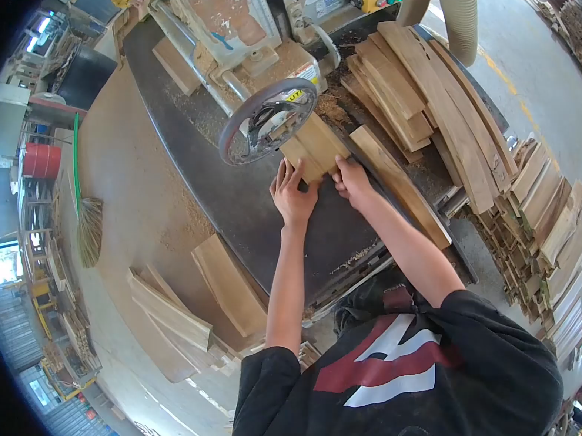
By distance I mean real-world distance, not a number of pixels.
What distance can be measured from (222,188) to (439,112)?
56.8cm

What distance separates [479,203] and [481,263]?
1252 mm

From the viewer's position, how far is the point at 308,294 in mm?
579

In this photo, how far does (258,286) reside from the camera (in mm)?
614

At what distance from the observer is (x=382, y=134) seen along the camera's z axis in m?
0.503

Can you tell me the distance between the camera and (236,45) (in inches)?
12.43

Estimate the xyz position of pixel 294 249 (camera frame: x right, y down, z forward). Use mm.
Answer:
(6, 69, 491)

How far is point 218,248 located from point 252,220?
0.420 feet

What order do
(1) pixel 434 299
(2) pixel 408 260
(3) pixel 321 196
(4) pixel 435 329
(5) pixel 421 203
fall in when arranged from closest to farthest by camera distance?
(4) pixel 435 329, (1) pixel 434 299, (2) pixel 408 260, (5) pixel 421 203, (3) pixel 321 196

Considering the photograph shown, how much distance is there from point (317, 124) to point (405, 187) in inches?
9.94

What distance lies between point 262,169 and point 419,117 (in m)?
0.398

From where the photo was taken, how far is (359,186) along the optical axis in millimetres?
445

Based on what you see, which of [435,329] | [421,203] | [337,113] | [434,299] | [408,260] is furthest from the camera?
[337,113]

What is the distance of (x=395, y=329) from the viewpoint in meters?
0.348

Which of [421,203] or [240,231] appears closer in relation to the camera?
[421,203]

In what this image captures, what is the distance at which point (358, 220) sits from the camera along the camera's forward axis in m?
0.549

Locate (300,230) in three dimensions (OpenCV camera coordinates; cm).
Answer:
(2.2, 2.8, 50.7)

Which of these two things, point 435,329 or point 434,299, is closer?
point 435,329

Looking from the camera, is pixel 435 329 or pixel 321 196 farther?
pixel 321 196

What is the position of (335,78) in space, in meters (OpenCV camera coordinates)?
(0.108, -0.375, 0.522)

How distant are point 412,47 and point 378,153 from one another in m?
0.277

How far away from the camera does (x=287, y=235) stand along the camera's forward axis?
1.657 ft

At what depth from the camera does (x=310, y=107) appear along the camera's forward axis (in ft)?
1.264
